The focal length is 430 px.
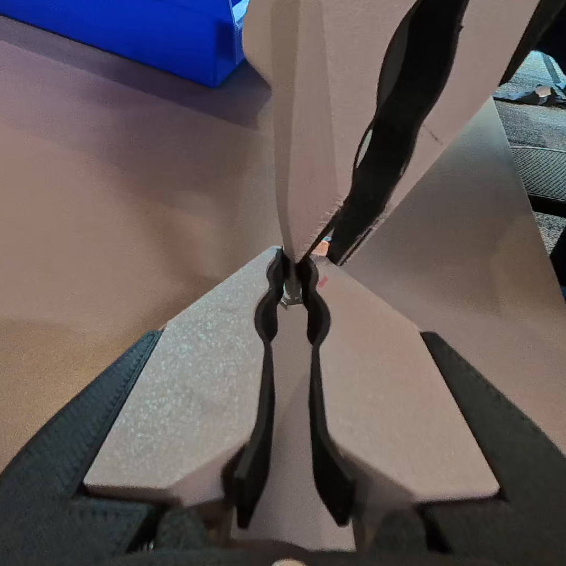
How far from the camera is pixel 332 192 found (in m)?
0.106

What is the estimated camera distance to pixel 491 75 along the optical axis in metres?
0.110

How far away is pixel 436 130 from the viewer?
11.0cm

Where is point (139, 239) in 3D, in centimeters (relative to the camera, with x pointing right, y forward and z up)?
(-7.4, 22.4, 2.2)

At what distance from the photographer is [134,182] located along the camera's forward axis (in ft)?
0.817

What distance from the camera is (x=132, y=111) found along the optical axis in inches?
11.38

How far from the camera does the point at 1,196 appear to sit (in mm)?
230

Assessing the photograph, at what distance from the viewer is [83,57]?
0.321 m

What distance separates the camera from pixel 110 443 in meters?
0.071

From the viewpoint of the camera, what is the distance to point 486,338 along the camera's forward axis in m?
0.213
